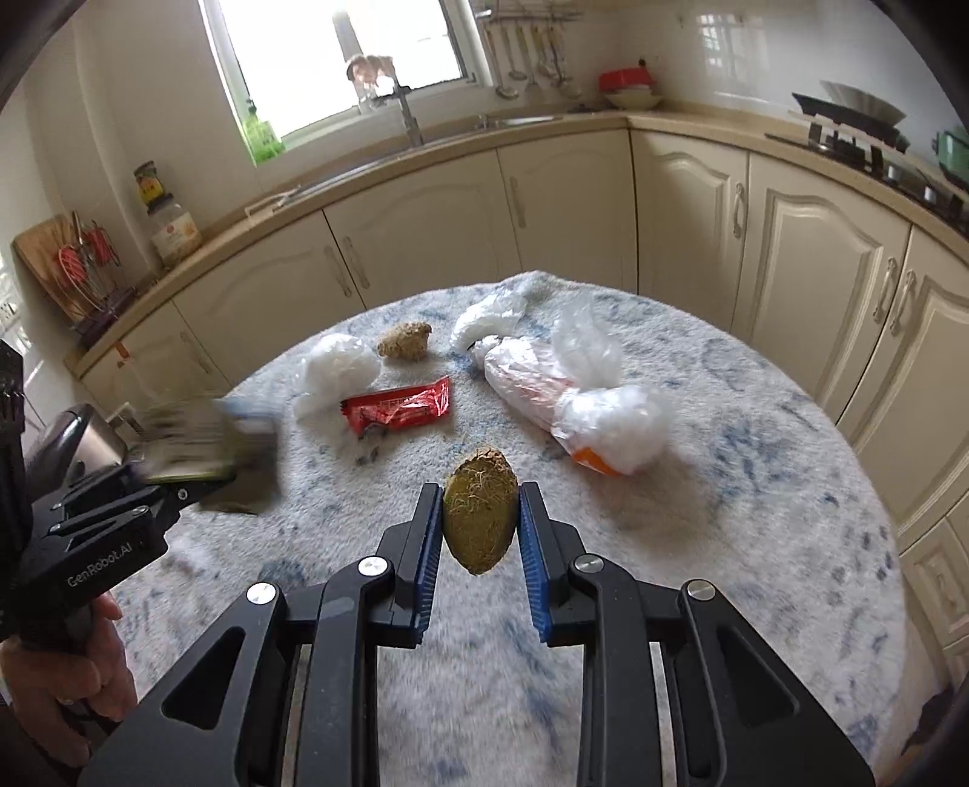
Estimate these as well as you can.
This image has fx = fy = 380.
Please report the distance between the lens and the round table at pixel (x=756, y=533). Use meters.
From the lens, the round table at pixel (x=756, y=533) is about 0.128 meters away.
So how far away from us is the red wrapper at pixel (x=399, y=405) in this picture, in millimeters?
From the viewpoint of this photo, the red wrapper at pixel (x=399, y=405) is 237 millimeters away.
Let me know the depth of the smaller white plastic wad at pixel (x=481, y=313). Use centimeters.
The camera sees the smaller white plastic wad at pixel (x=481, y=313) at a depth of 25.0 centimeters.
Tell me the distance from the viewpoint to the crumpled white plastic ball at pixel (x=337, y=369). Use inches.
The depth of the crumpled white plastic ball at pixel (x=337, y=369) is 9.3 inches.
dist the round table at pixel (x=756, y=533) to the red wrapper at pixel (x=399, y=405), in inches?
The actual distance between the round table at pixel (x=756, y=533) and the red wrapper at pixel (x=399, y=405) is close to 8.6 inches.
